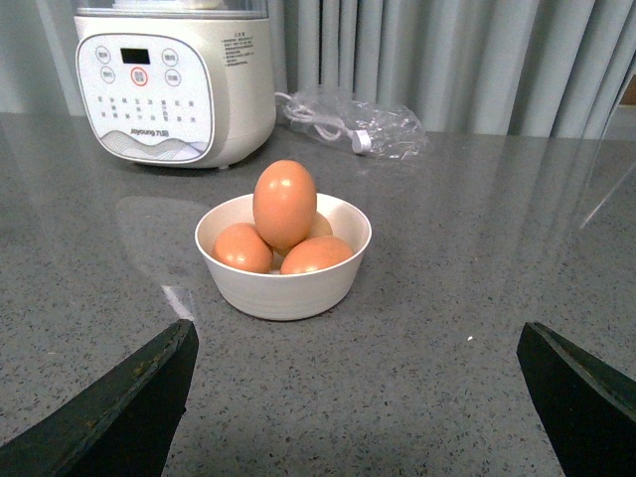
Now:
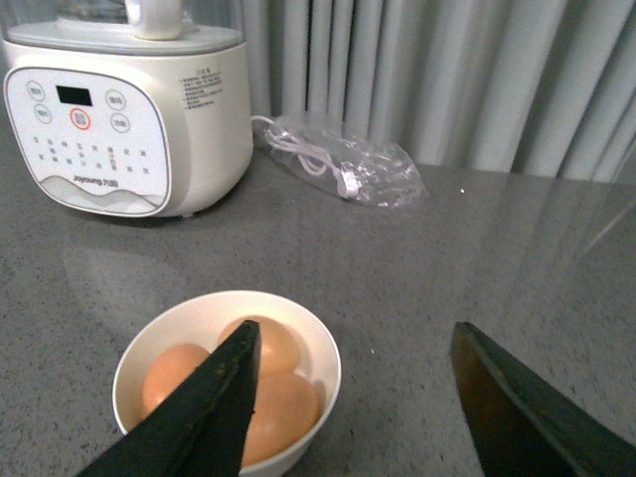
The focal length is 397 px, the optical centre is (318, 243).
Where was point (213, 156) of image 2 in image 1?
[247, 110]
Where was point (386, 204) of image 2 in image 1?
[396, 156]
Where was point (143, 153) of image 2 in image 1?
[191, 103]
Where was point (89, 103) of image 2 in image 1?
[148, 62]
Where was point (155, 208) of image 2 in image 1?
[200, 154]
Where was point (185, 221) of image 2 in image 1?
[222, 172]
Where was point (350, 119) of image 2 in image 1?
[359, 93]
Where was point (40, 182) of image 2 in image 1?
[100, 138]
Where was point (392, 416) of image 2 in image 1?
[414, 280]
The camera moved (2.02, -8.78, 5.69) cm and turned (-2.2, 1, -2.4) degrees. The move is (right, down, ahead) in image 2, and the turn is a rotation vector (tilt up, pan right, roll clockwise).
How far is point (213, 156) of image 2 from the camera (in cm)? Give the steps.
Same point in image 1: (247, 110)
Lens distortion: small
Without the rotation = (247, 110) rotated by (2.2, -1, 2.4) degrees = (245, 89)
Shift in y = 89 - 156 = -67 px
Pixels from centre = 89 - 243 = -154 px
Depth = (focal length × move down - pixels from centre × move ahead) / shift = (397 × (-8.78) - (-154) × 5.69) / (-67) = (-3485.66 - (-876.26)) / (-67) = -2609.4 / (-67) = 38.9 cm
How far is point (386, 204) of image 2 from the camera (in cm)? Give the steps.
Same point in image 1: (396, 156)
Lens distortion: small
Without the rotation = (396, 156) rotated by (2.2, -1, 2.4) degrees = (393, 143)
Shift in y = 143 - 204 = -61 px
Pixels from centre = 143 - 243 = -100 px
Depth = (focal length × move down - pixels from centre × move ahead) / shift = (397 × (-8.78) - (-100) × 5.69) / (-61) = (-3485.66 - (-569)) / (-61) = -2916.66 / (-61) = 47.8 cm
